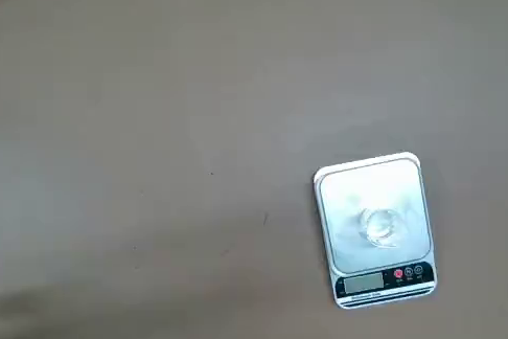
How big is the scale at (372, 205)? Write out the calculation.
Physical size: about 20.5 cm
Edges: (364, 160), (388, 301)
Apparent size = sqrt((388 - 364)^2 + (301 - 160)^2) = 143 px
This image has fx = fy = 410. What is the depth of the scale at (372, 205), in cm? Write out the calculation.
Distance = focal length * physical size / apparent size = 410 * 20.5 / 143 = 58.8 cm
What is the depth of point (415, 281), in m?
0.574
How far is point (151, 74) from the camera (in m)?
0.557
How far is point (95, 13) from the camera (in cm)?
54.8
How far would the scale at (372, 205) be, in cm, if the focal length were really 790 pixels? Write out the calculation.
Distance = focal length * physical size / apparent size = 790 * 20.5 / 143 = 113.3 cm
